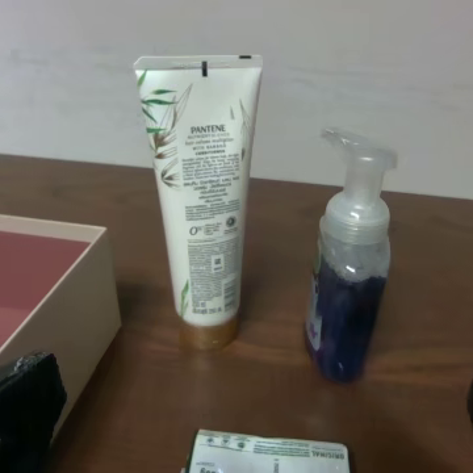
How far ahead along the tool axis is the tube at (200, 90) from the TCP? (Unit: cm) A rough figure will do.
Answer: 18 centimeters
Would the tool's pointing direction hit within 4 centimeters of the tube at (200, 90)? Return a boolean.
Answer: false
